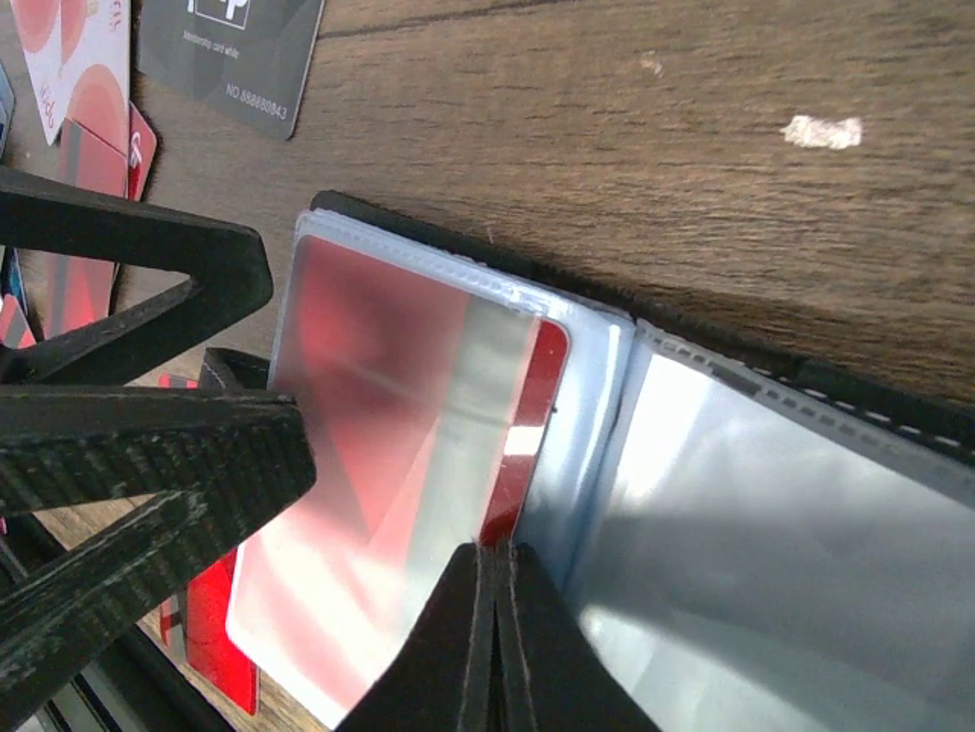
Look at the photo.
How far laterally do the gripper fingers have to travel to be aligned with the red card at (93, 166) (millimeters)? left 132mm
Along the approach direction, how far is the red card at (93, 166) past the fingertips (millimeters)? ~130mm
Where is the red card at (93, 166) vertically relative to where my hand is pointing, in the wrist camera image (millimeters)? up 49mm
